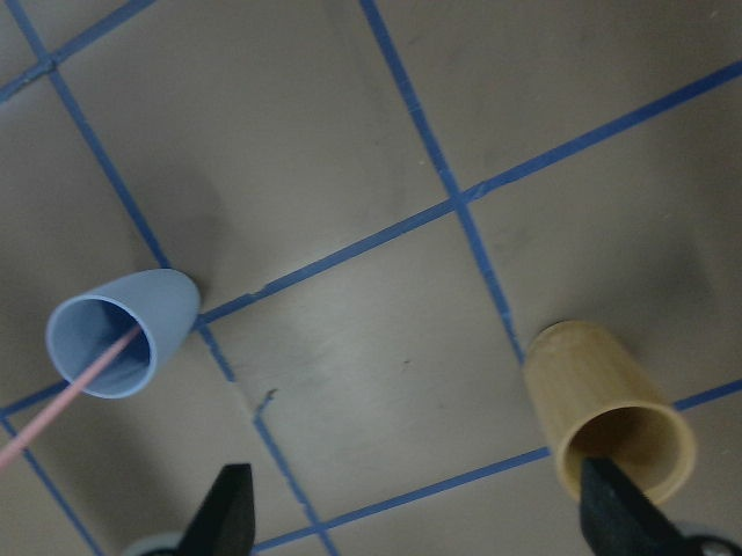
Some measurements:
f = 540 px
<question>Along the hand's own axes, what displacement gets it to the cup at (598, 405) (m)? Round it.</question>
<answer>right by 0.13 m / down by 0.05 m / forward by 0.19 m</answer>
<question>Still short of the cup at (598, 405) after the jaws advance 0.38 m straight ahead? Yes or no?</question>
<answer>no</answer>
